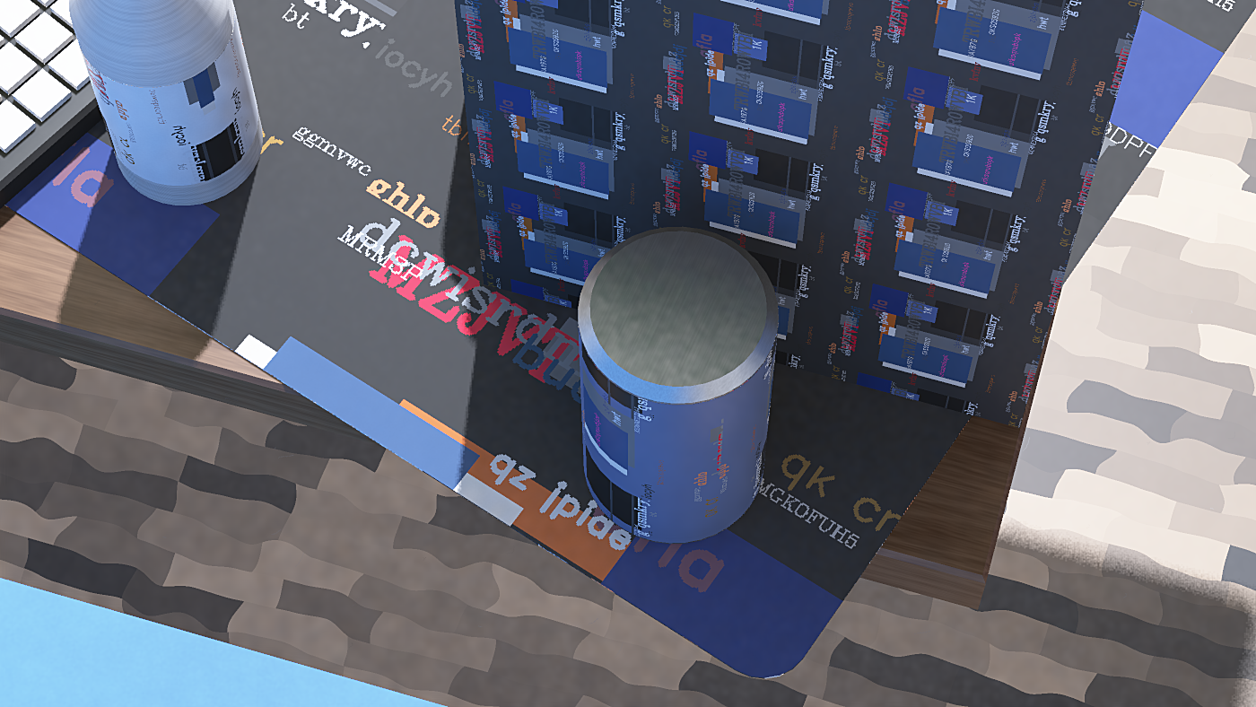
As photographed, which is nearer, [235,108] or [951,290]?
[951,290]

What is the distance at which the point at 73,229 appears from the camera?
1.027 meters

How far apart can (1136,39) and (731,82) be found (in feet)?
0.933

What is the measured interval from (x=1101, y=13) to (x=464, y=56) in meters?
0.224

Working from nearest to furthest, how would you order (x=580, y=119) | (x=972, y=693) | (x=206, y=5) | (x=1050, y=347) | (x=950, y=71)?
(x=950, y=71) → (x=580, y=119) → (x=206, y=5) → (x=972, y=693) → (x=1050, y=347)

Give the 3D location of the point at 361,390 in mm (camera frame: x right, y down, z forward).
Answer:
(-100, 14, 995)

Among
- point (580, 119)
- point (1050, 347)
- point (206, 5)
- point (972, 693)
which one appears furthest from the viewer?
point (1050, 347)

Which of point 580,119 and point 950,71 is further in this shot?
point 580,119

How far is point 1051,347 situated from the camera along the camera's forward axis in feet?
5.890

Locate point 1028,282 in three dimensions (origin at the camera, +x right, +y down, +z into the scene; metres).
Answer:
(0.134, -0.024, 0.894)

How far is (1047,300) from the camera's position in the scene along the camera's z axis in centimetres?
90.1

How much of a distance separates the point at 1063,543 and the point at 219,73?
0.901 m

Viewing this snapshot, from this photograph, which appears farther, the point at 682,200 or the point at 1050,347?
the point at 1050,347

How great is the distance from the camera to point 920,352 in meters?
0.959

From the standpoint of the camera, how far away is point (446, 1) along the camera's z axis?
1076 mm

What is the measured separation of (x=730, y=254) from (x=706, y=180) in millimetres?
32

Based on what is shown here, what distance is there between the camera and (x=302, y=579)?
5.639ft

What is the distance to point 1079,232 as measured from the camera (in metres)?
1.026

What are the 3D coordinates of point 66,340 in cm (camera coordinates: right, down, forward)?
(-21.4, -0.5, 101.7)

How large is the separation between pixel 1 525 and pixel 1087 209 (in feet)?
3.061

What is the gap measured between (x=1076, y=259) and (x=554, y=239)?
205 mm

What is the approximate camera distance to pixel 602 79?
86.4 cm

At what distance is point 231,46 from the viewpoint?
0.972m
